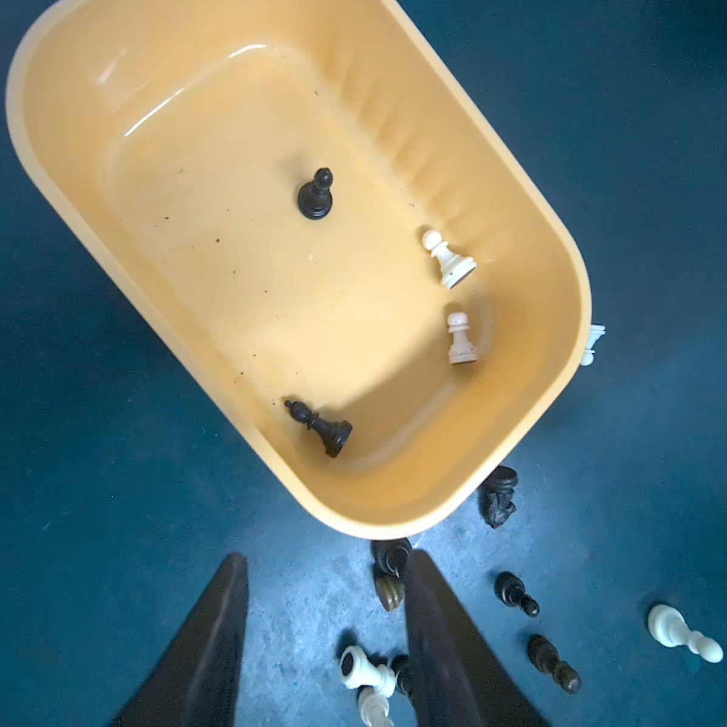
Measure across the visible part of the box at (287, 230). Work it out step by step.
Physical size ≈ 16.2 cm
Edge pixels: (159, 336), (461, 87)
Apparent size = √((461 − 159)² + (336 − 87)²) = 391 px
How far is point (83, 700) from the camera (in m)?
0.198
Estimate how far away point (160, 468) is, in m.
0.211
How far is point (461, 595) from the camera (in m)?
0.232
